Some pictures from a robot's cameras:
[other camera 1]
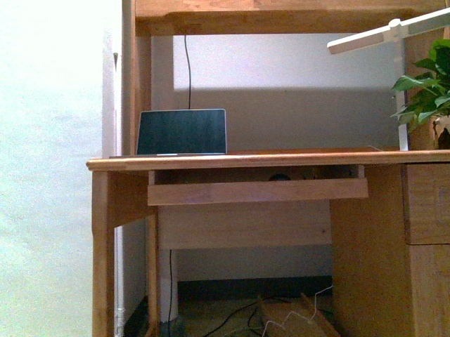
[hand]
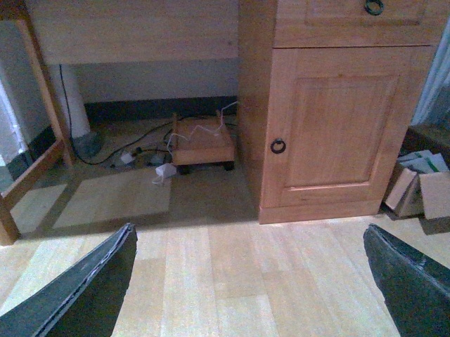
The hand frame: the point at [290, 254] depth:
79.9cm
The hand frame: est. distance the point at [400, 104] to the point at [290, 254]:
51.9cm
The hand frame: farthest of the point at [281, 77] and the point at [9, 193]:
the point at [9, 193]
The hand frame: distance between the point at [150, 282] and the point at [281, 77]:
62.3cm
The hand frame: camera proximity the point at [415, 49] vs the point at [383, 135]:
the point at [415, 49]
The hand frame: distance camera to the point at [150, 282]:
72.2cm
